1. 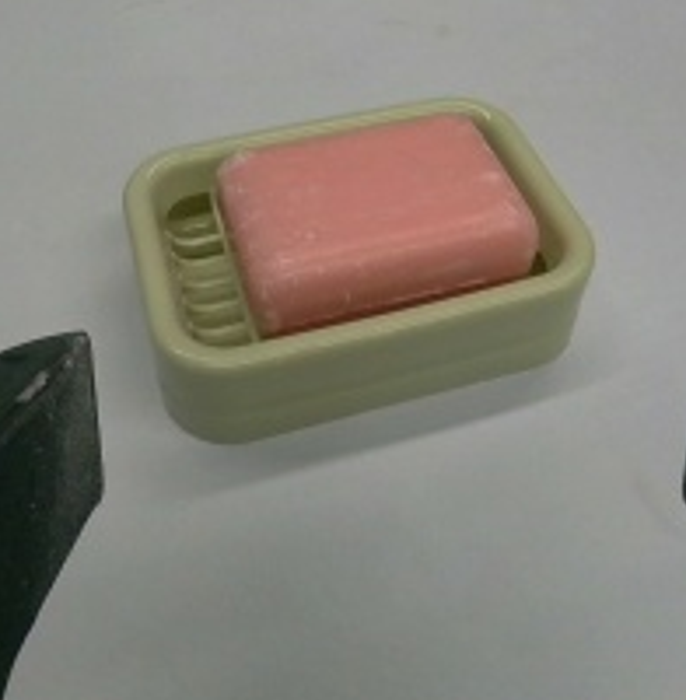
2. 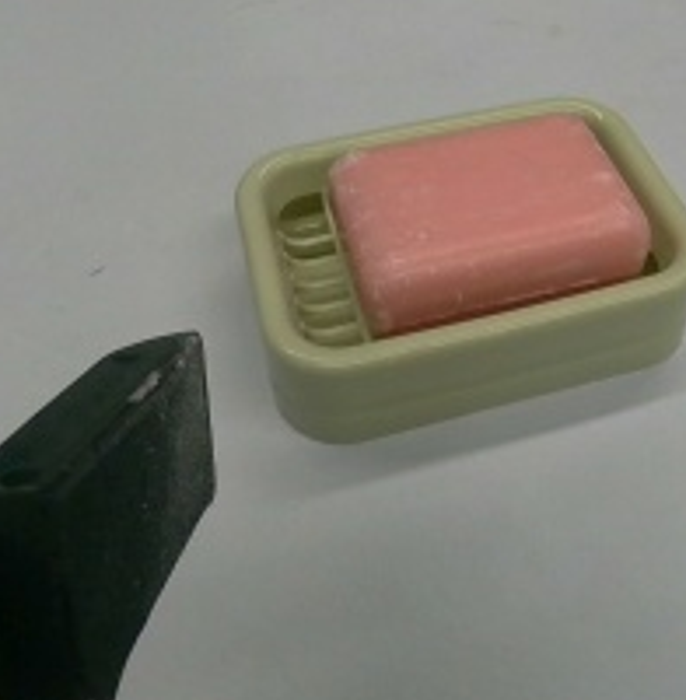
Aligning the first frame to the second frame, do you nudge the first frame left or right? Right
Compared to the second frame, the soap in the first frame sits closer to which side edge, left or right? Left
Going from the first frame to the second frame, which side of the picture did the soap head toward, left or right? Right
